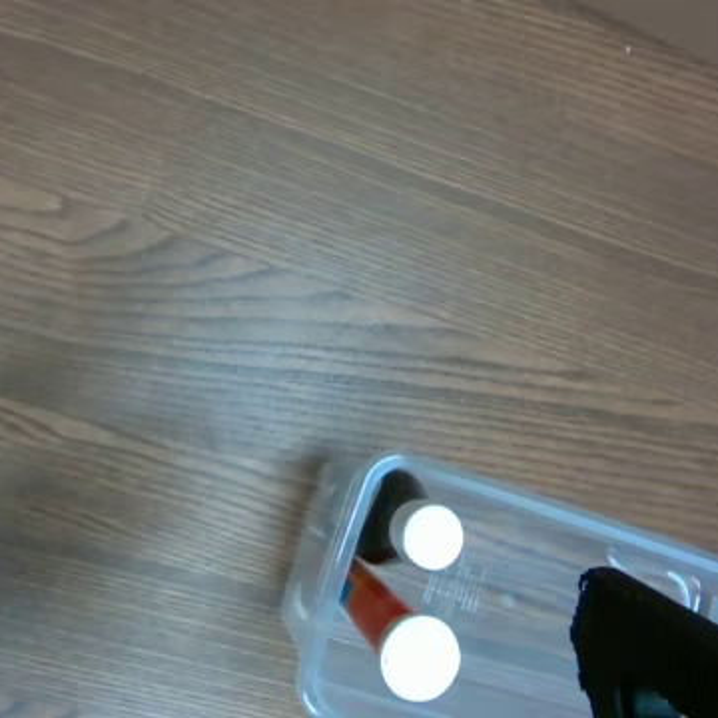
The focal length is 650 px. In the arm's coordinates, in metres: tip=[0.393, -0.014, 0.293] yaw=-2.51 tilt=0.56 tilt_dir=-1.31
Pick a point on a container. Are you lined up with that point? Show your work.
Container: at (501, 597)
Spot straight below the gripper: (158, 449)
Error right in the image ≈ 0.227 m
Error up in the image ≈ -0.100 m
Image right, in the arm's axes = (cos(yaw), sin(yaw)) = (cos(-2.51), sin(-2.51)) = (-0.807, -0.590)
Image up, in the arm's axes = (-sin(yaw), cos(yaw)) = (0.590, -0.807)
Move = error right × image right + error up × image up = 0.227 × (-0.807, -0.590) + (-0.100) × (0.590, -0.807) = (-0.242, -0.053) m
New position = tip + move = (0.393, -0.014) + (-0.242, -0.053) = (0.151, -0.067) m
Length of the move = √((-0.242)² + (-0.053)²) = 0.248 m
Lined up (within 0.02 m)? 0.248 ≥ 0.02, so no
